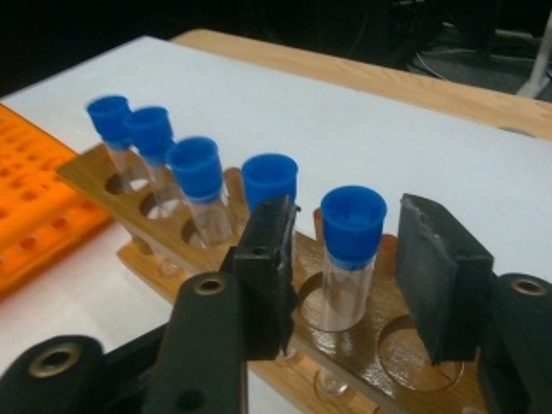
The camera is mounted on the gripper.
**Question:** the depth at the surface at column 125, row 52?
**Answer:** Approx. 57.6 centimetres

**Question:** Determine whether the surface at column 40, row 338 or the surface at column 190, row 245 is closer to the camera.
**Answer:** The surface at column 190, row 245

**Question:** Depth of the surface at column 390, row 109 from the viewer?
**Answer:** Approx. 35.0 centimetres

